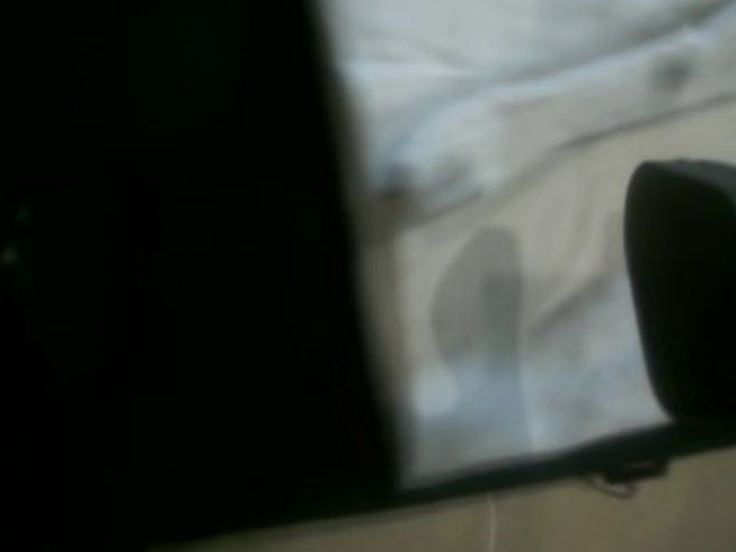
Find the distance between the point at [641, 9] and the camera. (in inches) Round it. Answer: 6 in.
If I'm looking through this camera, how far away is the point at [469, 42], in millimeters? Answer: 155 mm.
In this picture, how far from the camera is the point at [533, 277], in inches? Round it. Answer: 7 in.
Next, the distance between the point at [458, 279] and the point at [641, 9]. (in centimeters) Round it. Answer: 9 cm.
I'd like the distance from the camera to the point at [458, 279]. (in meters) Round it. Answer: 0.17 m.
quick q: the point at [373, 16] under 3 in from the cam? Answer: No.
